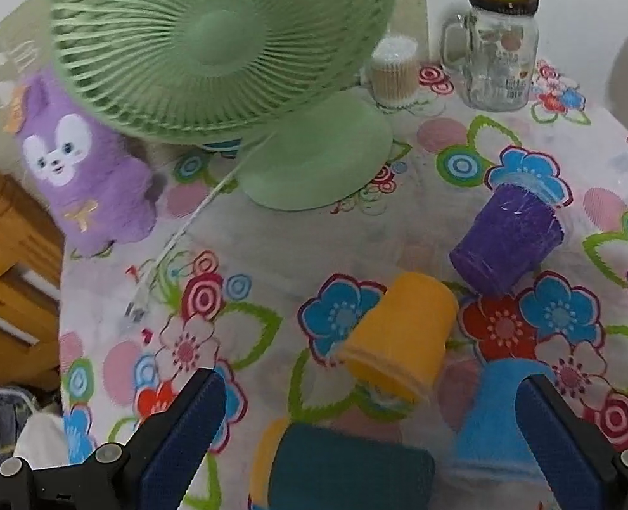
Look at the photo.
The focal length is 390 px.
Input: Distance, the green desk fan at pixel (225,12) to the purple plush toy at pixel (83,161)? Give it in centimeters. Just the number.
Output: 25.4
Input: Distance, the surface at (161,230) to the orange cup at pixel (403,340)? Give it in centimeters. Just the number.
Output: 31.1
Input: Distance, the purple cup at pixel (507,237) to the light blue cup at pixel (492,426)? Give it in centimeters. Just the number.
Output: 13.2
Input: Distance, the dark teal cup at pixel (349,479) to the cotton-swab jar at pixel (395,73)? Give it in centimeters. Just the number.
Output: 38.9
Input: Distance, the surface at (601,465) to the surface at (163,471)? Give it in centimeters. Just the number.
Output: 10.0
